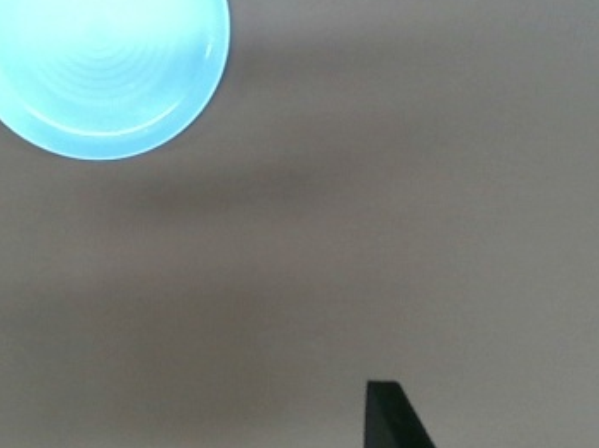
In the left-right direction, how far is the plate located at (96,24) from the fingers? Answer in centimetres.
Maybe 7.4 centimetres left.

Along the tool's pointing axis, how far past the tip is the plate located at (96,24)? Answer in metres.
Around 0.323 metres forward.

